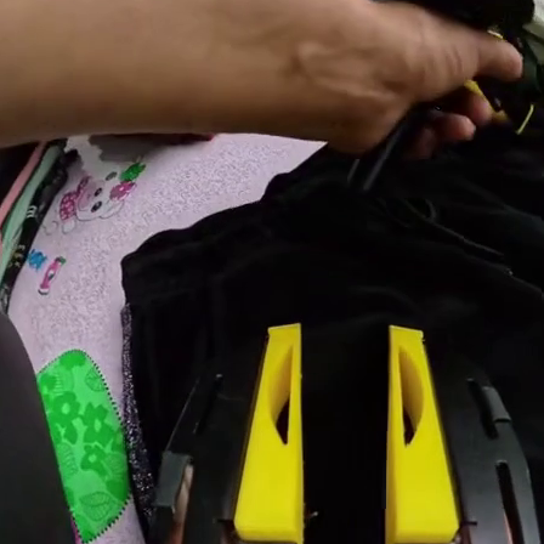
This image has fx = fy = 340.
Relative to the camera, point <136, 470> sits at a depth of 6 inches.
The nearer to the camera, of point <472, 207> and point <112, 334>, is point <472, 207>.
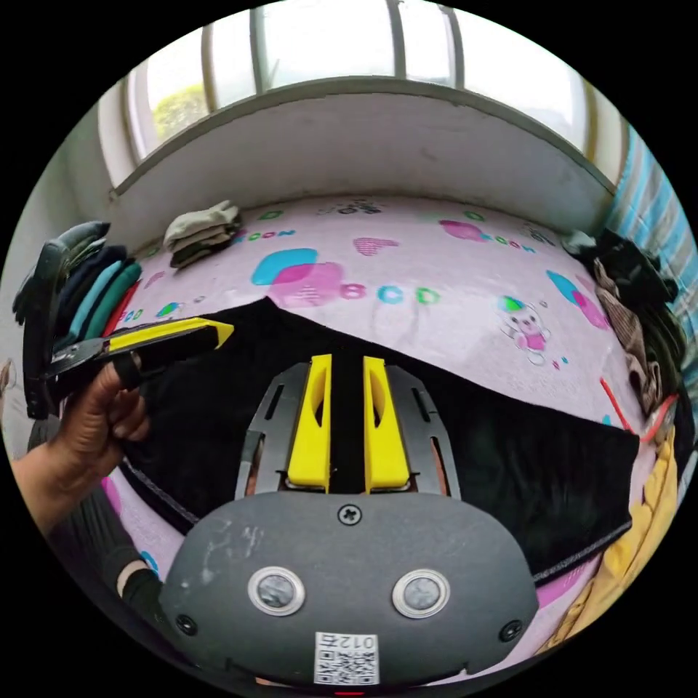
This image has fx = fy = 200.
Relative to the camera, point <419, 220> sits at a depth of 23 inches.
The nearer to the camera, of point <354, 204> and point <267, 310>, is point <267, 310>.
